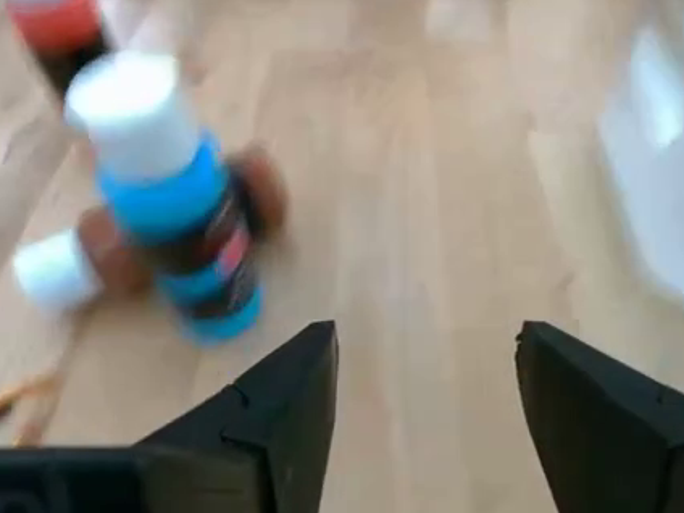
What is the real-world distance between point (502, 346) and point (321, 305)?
70 millimetres

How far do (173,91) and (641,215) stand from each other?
0.587 ft

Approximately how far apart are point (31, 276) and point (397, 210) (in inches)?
5.66

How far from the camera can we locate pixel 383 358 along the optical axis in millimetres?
189

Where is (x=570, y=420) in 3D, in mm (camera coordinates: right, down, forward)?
(36, 26, 80)

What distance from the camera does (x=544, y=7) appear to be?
1.119ft

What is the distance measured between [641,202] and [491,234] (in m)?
0.06

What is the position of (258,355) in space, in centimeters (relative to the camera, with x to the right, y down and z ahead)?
(-3.0, 3.6, 19.4)

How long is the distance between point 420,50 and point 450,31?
0.03 metres

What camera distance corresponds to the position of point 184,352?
0.645 ft

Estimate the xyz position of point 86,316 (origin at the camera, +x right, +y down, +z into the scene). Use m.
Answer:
(-0.099, 0.023, 0.210)

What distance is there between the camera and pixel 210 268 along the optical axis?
0.555 ft

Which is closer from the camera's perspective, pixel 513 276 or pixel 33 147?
pixel 513 276

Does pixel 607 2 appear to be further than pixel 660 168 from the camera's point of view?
Yes

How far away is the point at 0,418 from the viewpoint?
186 millimetres

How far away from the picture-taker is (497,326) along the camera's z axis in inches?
7.60

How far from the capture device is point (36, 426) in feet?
0.60

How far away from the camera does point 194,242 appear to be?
15.9 cm

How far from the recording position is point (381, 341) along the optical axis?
0.19 metres

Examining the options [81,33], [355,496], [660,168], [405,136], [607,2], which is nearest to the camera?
[355,496]

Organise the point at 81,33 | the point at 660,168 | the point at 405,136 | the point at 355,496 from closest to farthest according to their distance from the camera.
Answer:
1. the point at 355,496
2. the point at 660,168
3. the point at 81,33
4. the point at 405,136

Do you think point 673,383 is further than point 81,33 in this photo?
No

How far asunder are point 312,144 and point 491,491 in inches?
7.06
